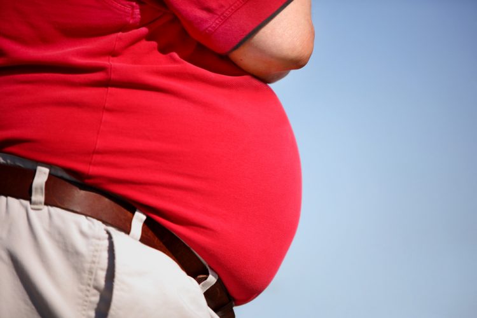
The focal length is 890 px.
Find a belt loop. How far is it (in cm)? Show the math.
Pixel: (39, 188)
Edge pixels: (35, 209), (42, 166)
Span in pixels = √((42 − 35)² + (209 − 166)²) = 44 px
Actual span ≈ 5.2 cm
Depth = focal length × actual span / span in pixels = 890 × 5.2 / 44 = 105.2 cm
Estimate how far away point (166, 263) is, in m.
1.110
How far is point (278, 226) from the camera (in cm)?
119.5
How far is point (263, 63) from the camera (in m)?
1.138
